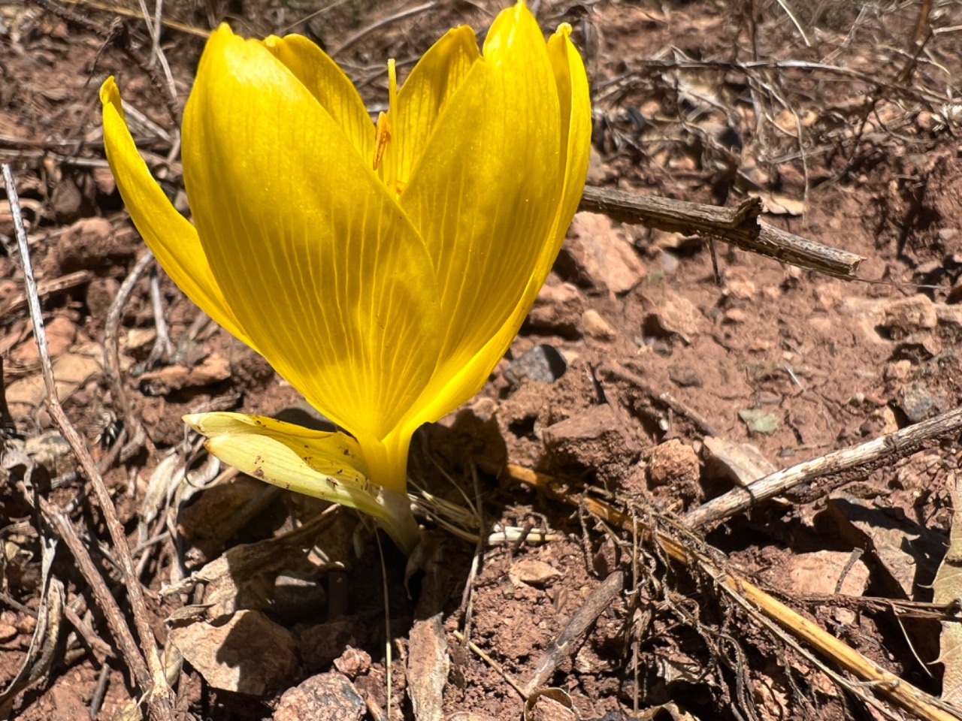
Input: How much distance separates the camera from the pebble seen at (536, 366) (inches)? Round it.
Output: About 7 in.
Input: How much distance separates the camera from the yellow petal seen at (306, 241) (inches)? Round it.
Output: About 4 in.
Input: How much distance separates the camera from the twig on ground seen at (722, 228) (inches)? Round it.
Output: About 5 in.
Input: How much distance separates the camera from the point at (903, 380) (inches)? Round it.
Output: About 6 in.
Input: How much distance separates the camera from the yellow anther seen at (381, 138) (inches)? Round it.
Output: About 5 in.
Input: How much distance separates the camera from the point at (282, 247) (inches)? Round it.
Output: About 4 in.
